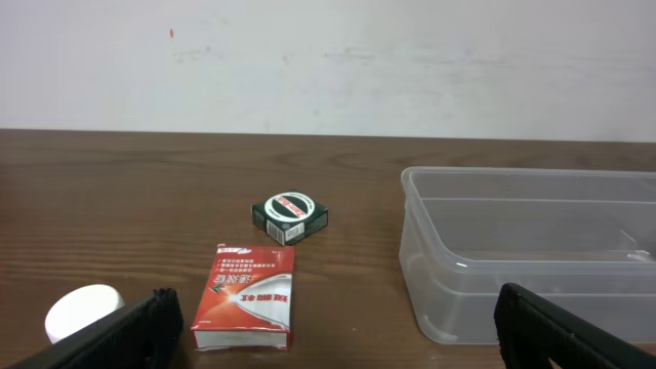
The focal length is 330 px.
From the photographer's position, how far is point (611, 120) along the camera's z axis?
638mm

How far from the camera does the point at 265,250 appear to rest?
306mm

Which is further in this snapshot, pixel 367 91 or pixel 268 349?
pixel 367 91

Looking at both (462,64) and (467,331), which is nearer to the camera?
(467,331)

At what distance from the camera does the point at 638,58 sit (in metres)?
0.581

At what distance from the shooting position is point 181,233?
1.211ft

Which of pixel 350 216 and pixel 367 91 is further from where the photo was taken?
pixel 367 91

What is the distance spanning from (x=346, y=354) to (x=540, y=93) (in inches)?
23.15

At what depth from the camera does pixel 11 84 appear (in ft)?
1.798

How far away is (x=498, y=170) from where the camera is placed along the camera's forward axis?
31.8 cm

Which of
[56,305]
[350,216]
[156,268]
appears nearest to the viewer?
[56,305]

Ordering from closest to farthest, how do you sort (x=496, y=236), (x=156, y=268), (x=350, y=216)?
(x=156, y=268) → (x=496, y=236) → (x=350, y=216)

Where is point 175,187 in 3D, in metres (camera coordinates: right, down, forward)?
(-0.210, 0.002, 0.448)

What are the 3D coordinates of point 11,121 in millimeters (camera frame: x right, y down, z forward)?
(-560, -112, 577)

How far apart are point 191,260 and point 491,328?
0.279 meters

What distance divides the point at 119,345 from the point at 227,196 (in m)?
0.381

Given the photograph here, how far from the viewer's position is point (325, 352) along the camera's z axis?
25.9 cm

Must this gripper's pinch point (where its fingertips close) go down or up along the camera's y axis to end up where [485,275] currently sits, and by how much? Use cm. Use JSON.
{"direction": "down", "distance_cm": 2.5}

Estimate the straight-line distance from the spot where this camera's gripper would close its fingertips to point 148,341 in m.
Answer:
0.046

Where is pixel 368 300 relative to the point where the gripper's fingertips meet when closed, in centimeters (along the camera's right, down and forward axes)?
(3.5, 7.1, 20.8)

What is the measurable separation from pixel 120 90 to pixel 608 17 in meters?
0.824

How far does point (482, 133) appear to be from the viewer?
0.638 m

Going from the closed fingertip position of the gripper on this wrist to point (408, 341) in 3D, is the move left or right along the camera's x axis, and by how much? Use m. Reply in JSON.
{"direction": "right", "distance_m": 0.064}

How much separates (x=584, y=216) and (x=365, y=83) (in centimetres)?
37.6

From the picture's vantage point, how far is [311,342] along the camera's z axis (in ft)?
0.871

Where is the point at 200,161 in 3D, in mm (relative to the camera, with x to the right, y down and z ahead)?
(-202, -37, 513)

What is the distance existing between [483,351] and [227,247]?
0.235 metres
